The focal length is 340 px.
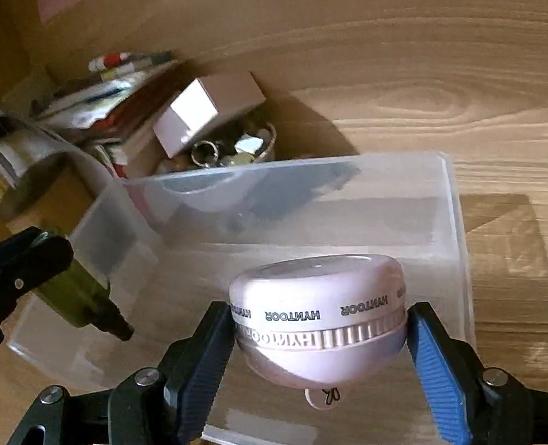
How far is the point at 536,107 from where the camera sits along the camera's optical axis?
20.2cm

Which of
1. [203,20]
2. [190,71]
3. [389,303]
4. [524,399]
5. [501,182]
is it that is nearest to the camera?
[524,399]

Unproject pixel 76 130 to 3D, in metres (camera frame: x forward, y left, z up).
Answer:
(0.248, 0.168, 0.075)

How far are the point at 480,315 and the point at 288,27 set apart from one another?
9.92 inches

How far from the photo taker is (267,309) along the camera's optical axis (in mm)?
97

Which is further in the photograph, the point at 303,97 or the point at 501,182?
the point at 303,97

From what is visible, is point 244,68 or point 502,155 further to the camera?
point 244,68

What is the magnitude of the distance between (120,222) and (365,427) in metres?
0.24

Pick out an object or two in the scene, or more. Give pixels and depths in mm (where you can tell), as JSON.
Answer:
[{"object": "wooden desk", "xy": [519, 255], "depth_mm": 187}, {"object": "green jar", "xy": [73, 294]}, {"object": "pale pink round case", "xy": [318, 317], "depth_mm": 90}]

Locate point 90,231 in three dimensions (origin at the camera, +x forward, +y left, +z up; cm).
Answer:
(24.4, 14.5, -0.6)

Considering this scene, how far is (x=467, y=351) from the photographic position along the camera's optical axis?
0.08m

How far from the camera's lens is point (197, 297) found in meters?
0.26

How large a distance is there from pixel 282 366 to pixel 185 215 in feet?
0.69

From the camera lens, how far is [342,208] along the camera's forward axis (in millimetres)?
220

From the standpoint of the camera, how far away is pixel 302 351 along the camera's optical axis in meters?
0.09

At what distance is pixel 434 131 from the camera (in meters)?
0.26

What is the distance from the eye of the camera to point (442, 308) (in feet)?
0.60

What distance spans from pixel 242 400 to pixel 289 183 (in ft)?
0.45
